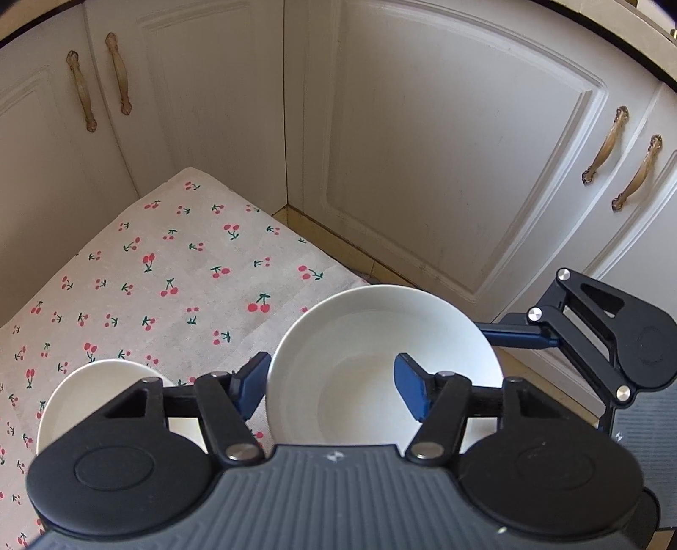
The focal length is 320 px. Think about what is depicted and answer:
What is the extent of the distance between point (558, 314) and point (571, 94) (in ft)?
1.237

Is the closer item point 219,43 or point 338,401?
point 338,401

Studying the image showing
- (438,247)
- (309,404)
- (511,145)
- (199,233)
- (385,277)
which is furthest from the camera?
(385,277)

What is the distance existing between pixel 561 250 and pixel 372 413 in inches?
19.04

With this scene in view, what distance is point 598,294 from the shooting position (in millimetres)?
119

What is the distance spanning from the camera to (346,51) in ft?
1.503

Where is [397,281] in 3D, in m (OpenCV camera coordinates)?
(0.158, -0.007, 0.797)

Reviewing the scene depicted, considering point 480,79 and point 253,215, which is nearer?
point 253,215

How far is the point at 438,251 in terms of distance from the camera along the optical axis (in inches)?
26.09

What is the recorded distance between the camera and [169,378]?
178 millimetres

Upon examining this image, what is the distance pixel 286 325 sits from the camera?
7.98 inches

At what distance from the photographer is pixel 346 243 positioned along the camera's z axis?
33.33 inches

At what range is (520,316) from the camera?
144 millimetres

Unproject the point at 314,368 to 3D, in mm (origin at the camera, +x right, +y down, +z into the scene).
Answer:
(-10, 41, 149)

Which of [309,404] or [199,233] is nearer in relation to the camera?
[309,404]

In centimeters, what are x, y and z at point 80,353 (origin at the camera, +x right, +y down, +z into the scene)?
(-19.3, 5.2, 17.7)

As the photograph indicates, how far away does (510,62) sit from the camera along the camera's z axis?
0.308 meters

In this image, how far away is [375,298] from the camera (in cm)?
15.7

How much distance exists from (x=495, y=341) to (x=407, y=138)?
1.580 feet

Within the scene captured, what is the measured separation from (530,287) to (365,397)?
1.742 ft

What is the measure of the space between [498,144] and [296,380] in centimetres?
47.1

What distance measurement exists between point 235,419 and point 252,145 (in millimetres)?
692

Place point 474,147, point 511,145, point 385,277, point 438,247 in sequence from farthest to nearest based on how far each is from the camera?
point 385,277 → point 438,247 → point 474,147 → point 511,145
